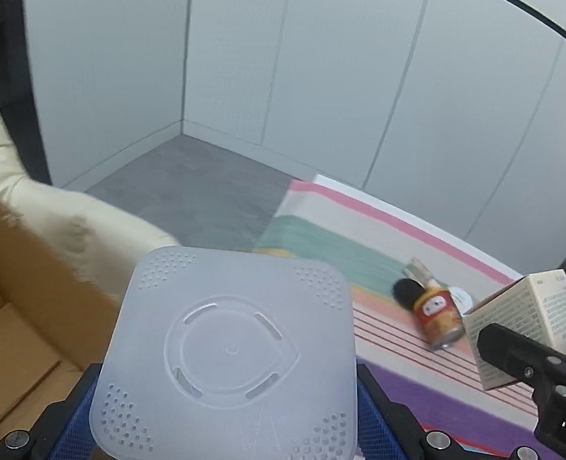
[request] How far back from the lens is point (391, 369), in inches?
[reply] About 14.7 in.
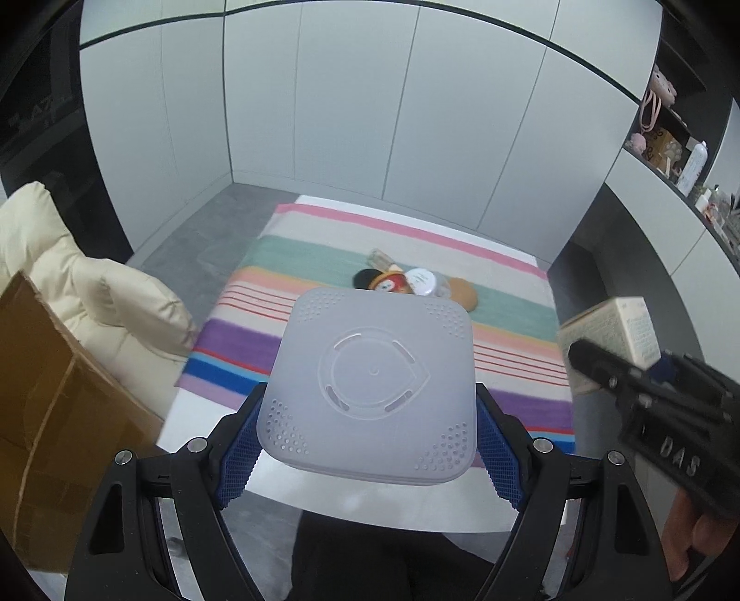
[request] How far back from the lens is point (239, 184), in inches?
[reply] About 55.0 in.
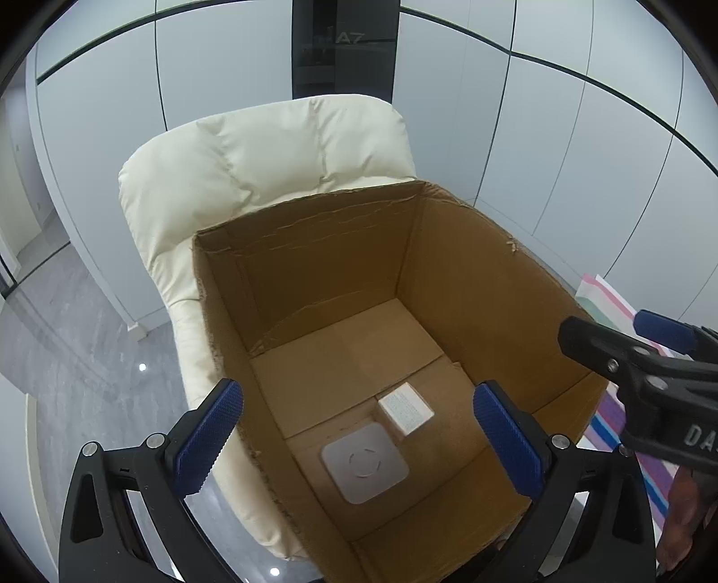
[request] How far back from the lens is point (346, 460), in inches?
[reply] About 10.5 in.
